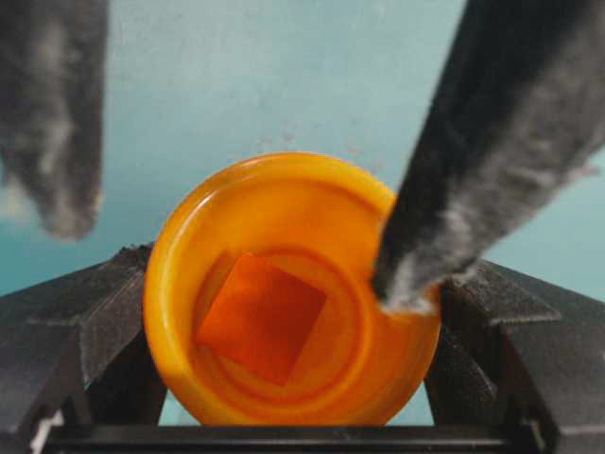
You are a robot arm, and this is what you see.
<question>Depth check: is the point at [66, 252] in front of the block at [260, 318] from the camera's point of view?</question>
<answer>no</answer>
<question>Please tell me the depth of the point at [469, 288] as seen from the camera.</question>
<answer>0.101 m</answer>
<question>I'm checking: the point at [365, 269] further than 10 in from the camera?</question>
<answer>no</answer>
